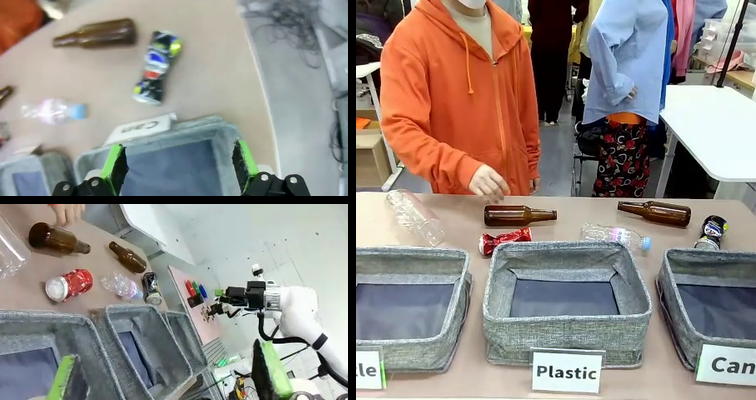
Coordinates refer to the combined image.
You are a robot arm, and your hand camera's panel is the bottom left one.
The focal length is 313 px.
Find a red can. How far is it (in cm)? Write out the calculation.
Pixel: (70, 285)
Endpoints: (65, 274), (73, 296)
Span in the image = sqrt((73 - 65)^2 + (296 - 274)^2) = 23 px
Actual span: about 4.5 cm
Distance = focal length * actual span / span in the image = 313 * 4.5 / 23 = 61.2 cm
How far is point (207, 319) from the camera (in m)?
2.506
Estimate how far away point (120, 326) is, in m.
0.787
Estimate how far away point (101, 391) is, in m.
0.512
